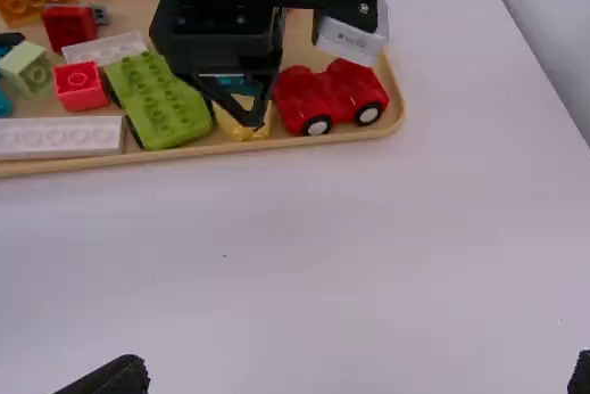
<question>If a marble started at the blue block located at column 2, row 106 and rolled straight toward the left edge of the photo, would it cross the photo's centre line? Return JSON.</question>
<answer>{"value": "no"}</answer>
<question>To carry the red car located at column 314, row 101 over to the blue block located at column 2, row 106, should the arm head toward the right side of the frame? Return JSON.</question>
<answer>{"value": "no"}</answer>
